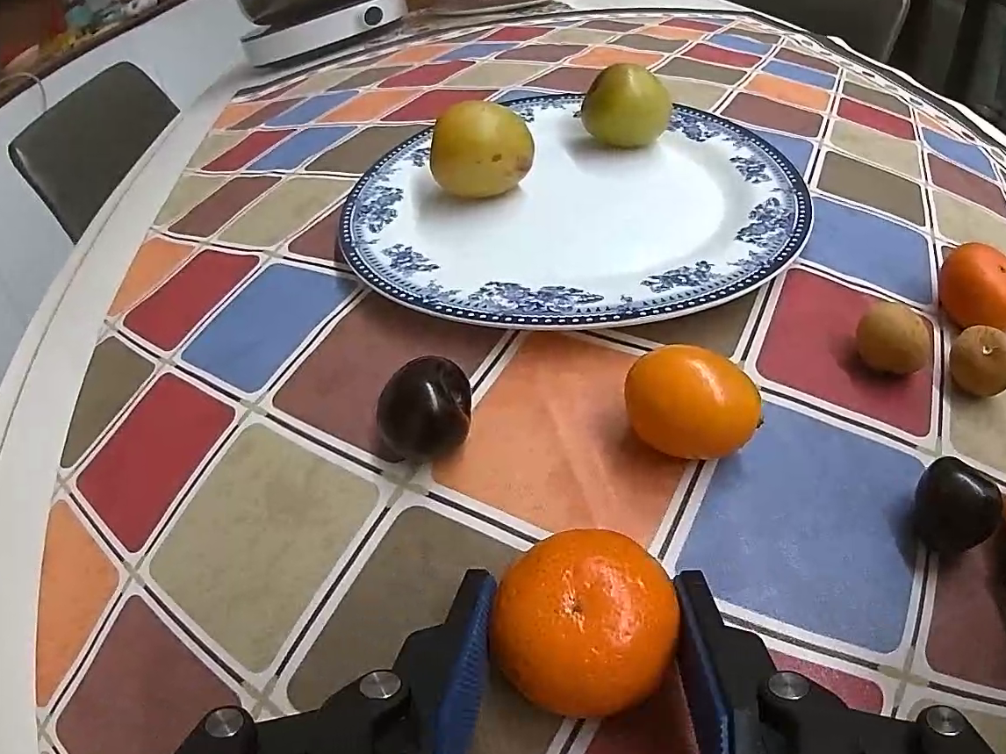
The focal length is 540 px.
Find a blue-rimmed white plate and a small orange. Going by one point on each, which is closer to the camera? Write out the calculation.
Blue-rimmed white plate: pixel (664, 230), depth ≈ 21.4 cm
Small orange: pixel (586, 613), depth ≈ 9.4 cm
Compare the depths: 9.4 < 21.4
Closer to the camera: small orange
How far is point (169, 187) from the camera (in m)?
0.310
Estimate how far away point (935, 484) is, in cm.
12.7
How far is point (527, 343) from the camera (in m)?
0.182
